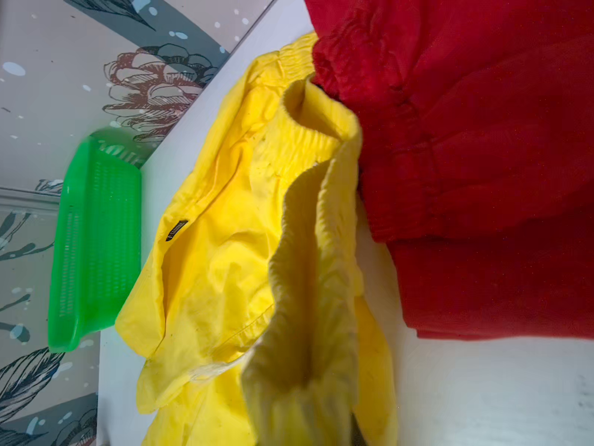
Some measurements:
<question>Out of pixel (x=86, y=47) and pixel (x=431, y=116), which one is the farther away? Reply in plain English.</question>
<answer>Probably pixel (x=86, y=47).</answer>
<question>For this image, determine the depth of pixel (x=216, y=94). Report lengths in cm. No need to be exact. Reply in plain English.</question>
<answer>Roughly 40cm.</answer>
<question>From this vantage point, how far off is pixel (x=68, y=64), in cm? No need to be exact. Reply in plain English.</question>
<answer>About 41cm.</answer>
